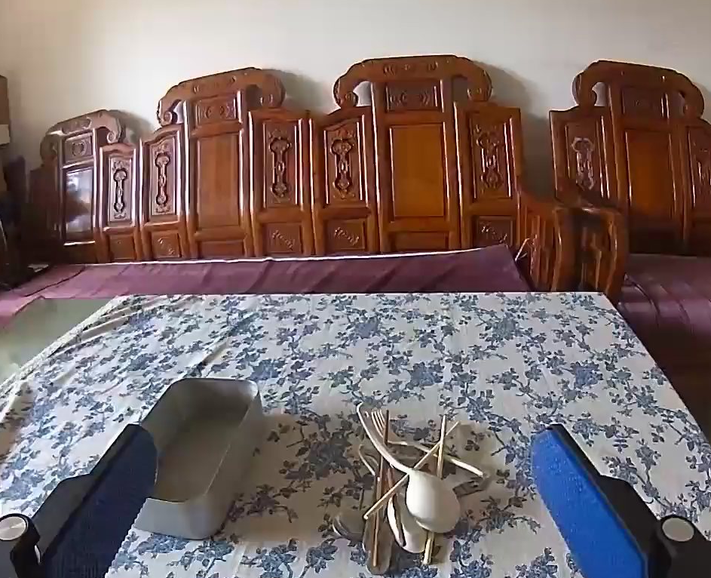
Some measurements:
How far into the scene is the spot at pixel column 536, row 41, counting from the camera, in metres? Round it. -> 1.32
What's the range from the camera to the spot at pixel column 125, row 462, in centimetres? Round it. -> 9
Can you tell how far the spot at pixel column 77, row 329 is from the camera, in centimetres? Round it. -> 85
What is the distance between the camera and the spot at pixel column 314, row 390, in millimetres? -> 612
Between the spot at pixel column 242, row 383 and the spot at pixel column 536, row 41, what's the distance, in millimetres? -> 1438
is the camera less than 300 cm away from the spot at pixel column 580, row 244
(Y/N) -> Y
